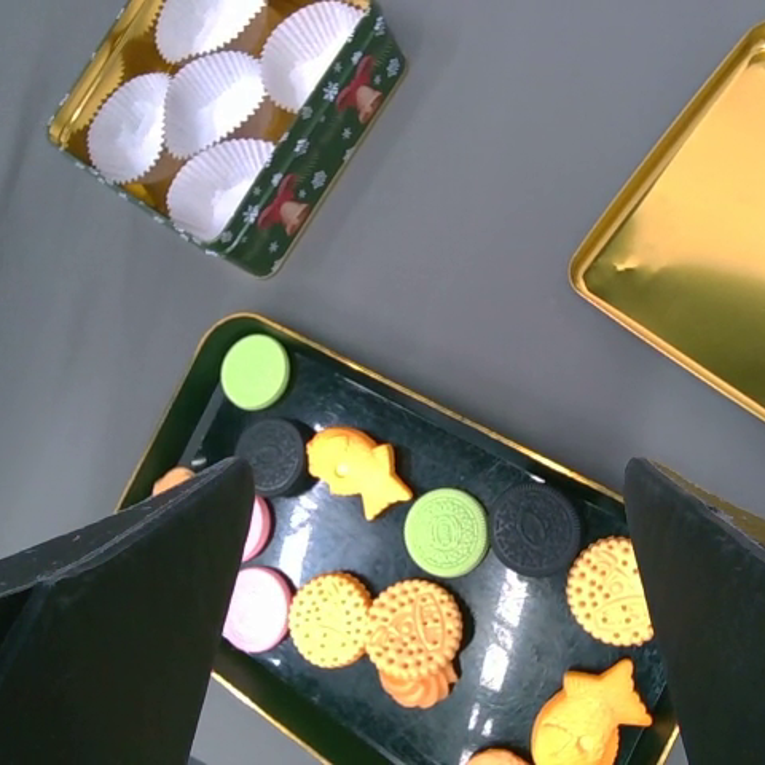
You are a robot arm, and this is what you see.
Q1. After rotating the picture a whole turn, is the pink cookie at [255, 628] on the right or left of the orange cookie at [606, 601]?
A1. Left.

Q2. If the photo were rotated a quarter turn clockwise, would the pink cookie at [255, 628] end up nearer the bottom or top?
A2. Top.

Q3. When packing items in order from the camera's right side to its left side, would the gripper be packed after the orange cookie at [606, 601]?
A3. Yes.

